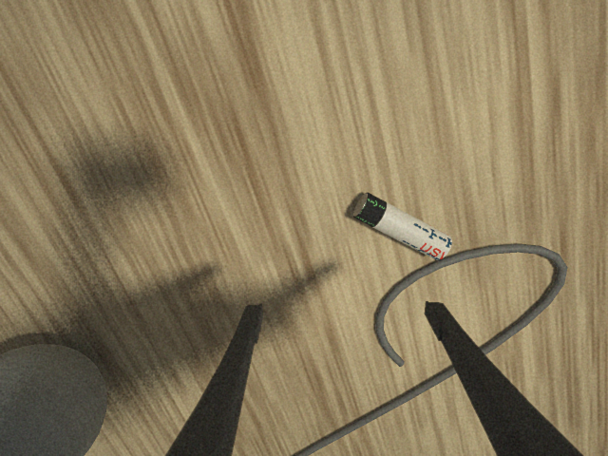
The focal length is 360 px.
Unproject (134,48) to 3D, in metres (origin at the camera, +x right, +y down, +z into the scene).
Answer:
(-0.076, -0.080, 0.162)

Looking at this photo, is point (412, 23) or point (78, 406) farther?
point (78, 406)

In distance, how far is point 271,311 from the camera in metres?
0.212

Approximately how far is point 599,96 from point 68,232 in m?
0.271

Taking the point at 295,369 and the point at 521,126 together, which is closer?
the point at 521,126

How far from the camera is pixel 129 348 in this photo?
22.3cm

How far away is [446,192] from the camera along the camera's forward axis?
185mm

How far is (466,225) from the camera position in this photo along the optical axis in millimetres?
191

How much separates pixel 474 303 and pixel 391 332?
5.0 cm

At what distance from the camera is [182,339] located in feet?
0.721

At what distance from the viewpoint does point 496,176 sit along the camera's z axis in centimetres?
18.1

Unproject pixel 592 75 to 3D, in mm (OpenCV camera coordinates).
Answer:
(130, -69, 164)

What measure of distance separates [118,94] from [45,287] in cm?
12.0

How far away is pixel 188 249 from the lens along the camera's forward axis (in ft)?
0.649

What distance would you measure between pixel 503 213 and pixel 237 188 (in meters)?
0.138

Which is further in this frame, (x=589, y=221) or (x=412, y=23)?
(x=589, y=221)

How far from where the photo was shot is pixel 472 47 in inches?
6.31
